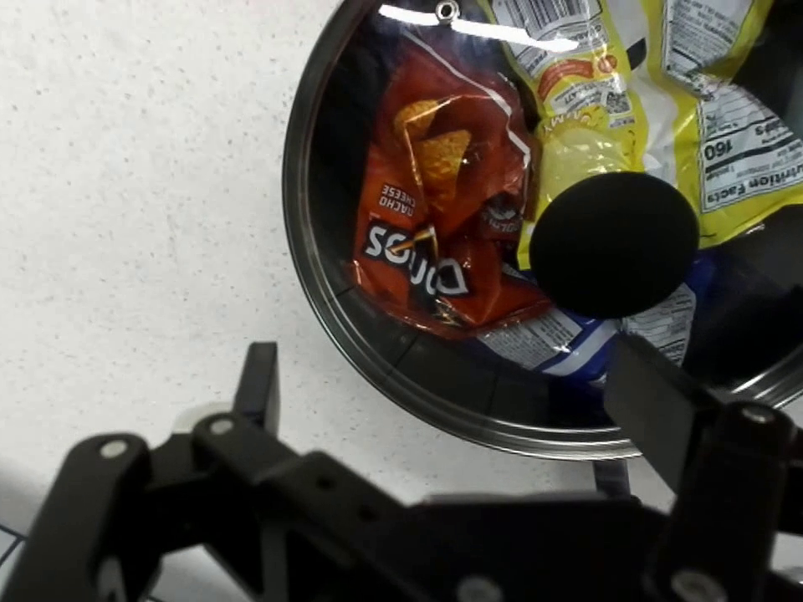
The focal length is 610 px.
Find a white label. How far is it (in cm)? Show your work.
Pixel: (755, 160)
Endpoints: (727, 84), (762, 193)
Span in the image = sqrt((762 - 727)^2 + (193 - 84)^2) = 114 px
Physical span ≈ 4.7 cm
Distance from the camera = focal length * physical span / span in the image = 610 * 4.7 / 114 = 25.1 cm
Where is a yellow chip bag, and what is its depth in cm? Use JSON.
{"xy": [626, 63], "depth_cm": 25.1}
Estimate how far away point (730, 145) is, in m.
0.237
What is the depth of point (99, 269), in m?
0.414
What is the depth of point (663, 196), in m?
0.215
